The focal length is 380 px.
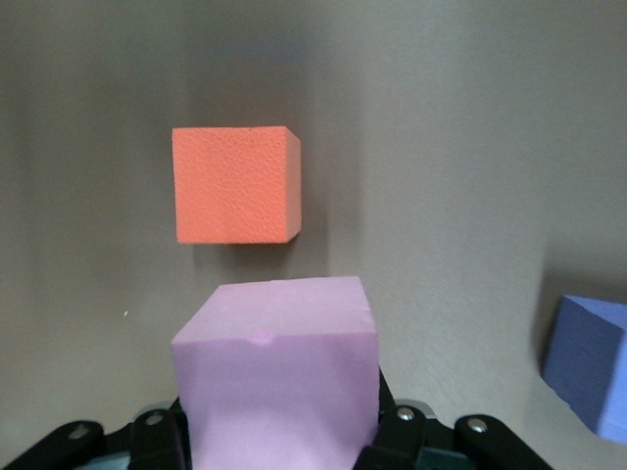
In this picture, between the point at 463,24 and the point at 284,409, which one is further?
the point at 463,24

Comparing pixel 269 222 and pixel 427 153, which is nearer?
pixel 269 222

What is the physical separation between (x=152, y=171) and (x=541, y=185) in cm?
25.4

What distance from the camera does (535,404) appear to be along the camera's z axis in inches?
9.97

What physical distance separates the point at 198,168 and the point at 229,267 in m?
0.09

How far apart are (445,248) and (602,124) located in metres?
0.12

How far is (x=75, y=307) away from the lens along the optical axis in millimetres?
275

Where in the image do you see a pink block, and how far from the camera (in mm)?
(279, 378), 106 mm

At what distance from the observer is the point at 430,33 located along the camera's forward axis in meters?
0.23

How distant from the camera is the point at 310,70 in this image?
0.793 ft

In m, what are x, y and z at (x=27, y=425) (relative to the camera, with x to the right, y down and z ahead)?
(-0.223, 0.147, 0.292)

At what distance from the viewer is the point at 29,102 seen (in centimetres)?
26.0

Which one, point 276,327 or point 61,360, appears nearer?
point 276,327

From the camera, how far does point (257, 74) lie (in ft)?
0.80

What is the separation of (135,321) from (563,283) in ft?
0.96

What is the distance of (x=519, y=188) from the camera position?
0.780 ft

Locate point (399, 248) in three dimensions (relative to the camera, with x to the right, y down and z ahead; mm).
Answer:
(55, 8, 250)

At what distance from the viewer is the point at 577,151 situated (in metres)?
0.23
